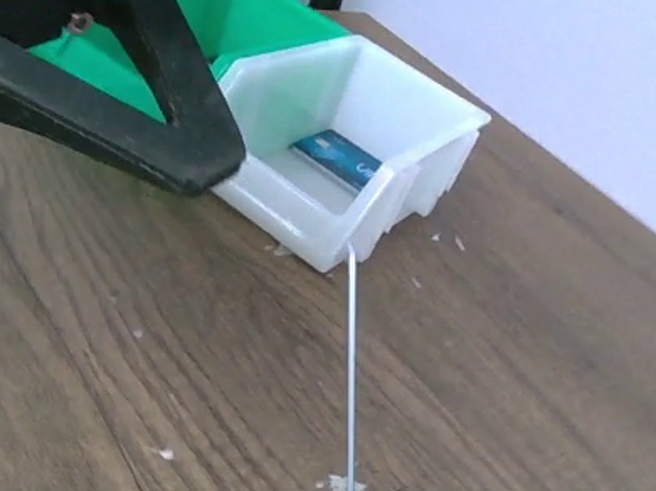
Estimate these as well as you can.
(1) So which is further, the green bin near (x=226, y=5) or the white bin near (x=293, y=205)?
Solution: green bin
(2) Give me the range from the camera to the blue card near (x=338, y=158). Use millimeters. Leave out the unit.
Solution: 492
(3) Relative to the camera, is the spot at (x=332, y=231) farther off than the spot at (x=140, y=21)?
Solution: yes
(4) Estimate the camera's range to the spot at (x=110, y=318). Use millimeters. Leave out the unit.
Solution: 317
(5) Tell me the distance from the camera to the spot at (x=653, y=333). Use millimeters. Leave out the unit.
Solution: 462
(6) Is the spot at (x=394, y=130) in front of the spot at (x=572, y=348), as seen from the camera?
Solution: no
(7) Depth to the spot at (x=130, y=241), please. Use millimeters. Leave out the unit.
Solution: 365
